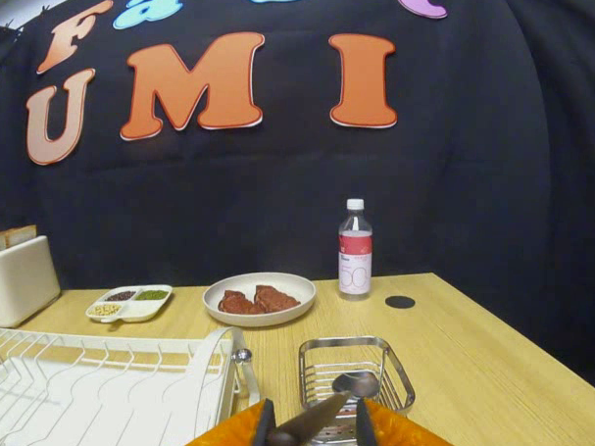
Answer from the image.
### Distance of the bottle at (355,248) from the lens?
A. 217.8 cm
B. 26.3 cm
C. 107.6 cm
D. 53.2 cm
D.

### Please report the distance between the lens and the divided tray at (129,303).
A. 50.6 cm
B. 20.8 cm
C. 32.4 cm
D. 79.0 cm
A.

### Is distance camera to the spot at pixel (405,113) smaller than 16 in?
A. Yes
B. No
B.

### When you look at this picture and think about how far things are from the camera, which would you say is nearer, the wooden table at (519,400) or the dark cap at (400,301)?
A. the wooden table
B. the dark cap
A.

